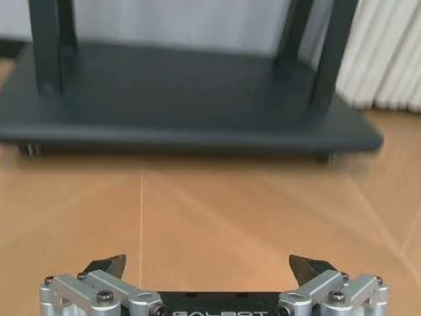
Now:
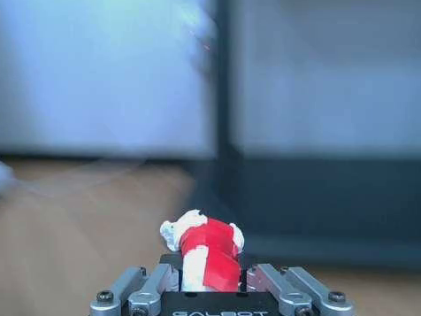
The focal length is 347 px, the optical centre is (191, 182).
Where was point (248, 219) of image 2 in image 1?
[79, 107]
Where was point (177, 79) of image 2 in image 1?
out of view
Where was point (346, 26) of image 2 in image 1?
out of view
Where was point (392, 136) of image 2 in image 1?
[234, 32]
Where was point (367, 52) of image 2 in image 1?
out of view
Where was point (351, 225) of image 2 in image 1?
[183, 112]
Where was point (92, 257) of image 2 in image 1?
out of view
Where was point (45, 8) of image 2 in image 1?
out of view
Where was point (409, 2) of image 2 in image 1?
out of view
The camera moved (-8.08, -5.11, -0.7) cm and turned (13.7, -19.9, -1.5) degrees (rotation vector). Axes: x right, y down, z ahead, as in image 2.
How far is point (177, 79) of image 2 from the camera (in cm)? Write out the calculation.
In image 1: out of view, so can't triangulate
Estimated depth ≈ 92.7 cm
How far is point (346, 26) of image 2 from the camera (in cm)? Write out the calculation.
In image 1: out of view, so can't triangulate
Estimated depth ≈ 79.1 cm
